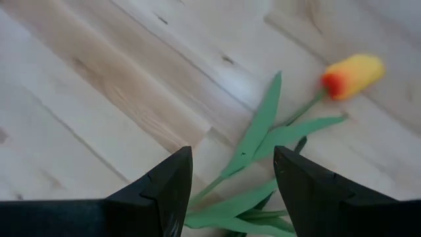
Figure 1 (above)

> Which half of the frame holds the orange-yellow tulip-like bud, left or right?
Right.
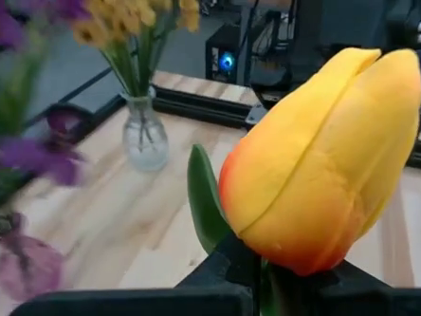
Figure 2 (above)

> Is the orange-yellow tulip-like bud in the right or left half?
Right.
